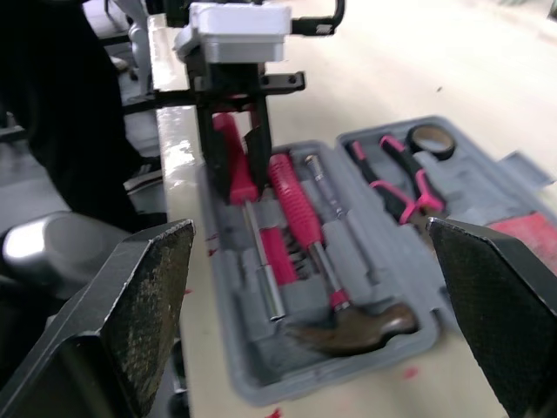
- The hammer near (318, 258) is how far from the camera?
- It's roughly 22.9 centimetres from the lens.
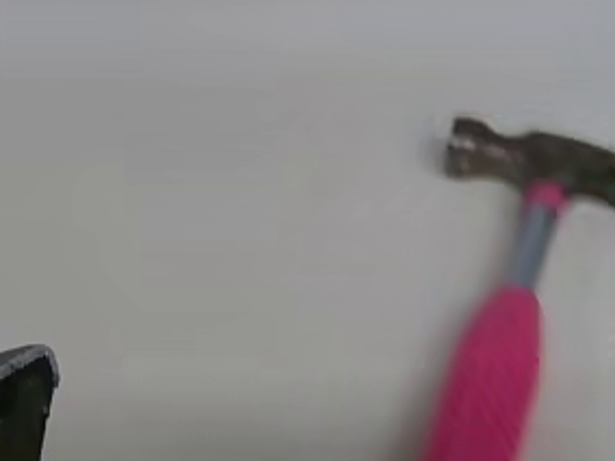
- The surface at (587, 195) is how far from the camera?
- It's roughly 27.0 centimetres from the lens.
